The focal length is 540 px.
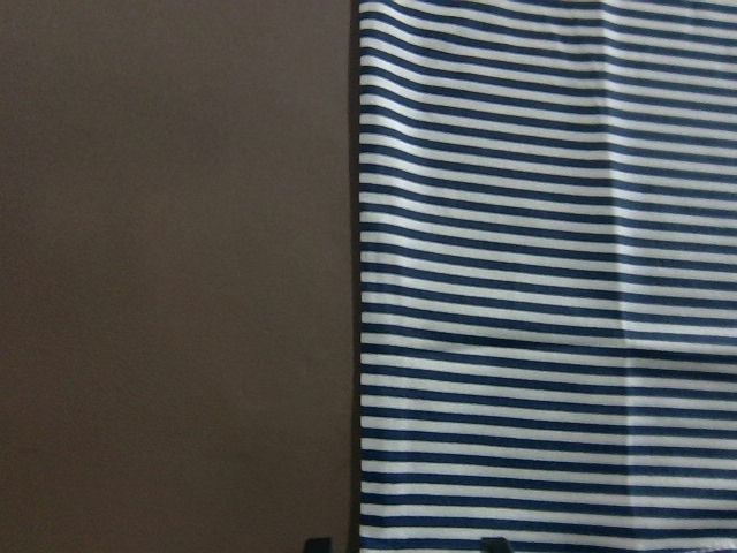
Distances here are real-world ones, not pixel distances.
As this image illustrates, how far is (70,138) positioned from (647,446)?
0.207m

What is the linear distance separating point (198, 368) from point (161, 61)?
99 mm

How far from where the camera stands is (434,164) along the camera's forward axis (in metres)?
0.176

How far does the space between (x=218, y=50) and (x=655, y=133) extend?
148 millimetres

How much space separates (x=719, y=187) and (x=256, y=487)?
179mm

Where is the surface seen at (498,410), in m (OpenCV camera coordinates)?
(0.041, 0.041, 0.169)

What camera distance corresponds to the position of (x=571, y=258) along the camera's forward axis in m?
0.175

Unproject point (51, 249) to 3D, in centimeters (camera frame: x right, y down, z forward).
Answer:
(-9.7, -0.9, 16.4)

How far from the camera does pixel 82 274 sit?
6.46 inches

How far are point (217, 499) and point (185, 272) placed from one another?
0.069 m

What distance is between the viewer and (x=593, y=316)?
174mm

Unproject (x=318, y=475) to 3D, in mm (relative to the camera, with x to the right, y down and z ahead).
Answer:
(-15, 60, 163)

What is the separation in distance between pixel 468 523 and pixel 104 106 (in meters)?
0.173

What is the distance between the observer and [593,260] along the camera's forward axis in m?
0.175

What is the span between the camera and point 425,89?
178 mm

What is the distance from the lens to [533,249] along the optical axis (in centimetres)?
17.5

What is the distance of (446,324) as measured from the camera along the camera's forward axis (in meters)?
0.170

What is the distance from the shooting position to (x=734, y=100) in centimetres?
18.3
